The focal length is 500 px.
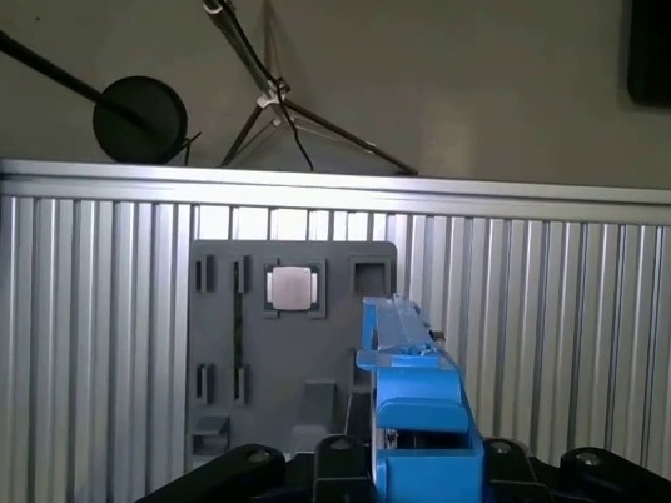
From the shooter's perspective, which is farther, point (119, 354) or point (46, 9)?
point (46, 9)

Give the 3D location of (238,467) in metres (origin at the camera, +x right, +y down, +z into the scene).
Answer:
(-0.020, 0.045, 0.104)

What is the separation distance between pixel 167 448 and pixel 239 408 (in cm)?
8.5

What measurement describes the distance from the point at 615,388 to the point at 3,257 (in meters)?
0.639

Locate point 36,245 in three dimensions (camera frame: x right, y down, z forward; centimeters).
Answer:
(-30.0, -0.6, 50.6)

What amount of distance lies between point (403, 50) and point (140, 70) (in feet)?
2.261

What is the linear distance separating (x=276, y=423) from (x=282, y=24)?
3.703 ft

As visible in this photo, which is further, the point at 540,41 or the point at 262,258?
the point at 540,41

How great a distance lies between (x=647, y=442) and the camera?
1.647ft

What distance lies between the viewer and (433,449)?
0.108 m

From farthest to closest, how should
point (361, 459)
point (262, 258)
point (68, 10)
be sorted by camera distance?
point (68, 10) → point (262, 258) → point (361, 459)

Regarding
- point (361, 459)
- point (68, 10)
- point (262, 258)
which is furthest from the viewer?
point (68, 10)

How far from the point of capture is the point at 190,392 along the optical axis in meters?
0.488

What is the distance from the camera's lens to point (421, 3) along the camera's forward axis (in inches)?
52.36

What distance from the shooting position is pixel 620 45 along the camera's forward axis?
1319 millimetres

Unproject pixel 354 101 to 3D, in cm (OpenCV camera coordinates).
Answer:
(5.2, -39.4, 130.8)

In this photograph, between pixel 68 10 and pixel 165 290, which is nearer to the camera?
pixel 165 290

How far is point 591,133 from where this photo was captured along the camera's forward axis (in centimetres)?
131.5

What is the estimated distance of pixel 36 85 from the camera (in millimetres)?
1290

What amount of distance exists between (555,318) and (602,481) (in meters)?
0.436

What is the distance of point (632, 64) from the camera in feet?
4.300

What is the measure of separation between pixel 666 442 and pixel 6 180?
0.727 m

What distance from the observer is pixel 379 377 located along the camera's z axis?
12.3 cm
